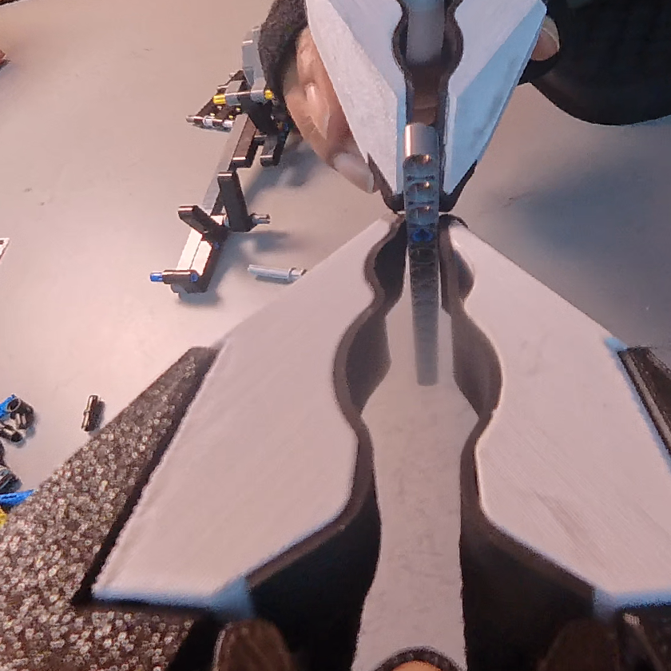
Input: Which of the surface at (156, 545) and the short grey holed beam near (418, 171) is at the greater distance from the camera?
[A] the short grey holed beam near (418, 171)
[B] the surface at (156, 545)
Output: A
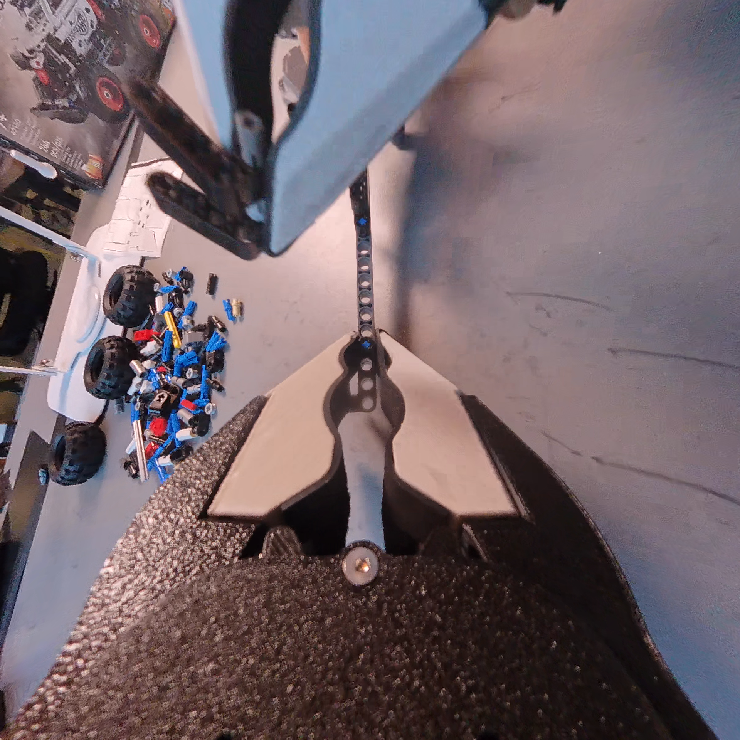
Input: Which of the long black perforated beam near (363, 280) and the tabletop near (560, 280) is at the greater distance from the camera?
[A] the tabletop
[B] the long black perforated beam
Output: B
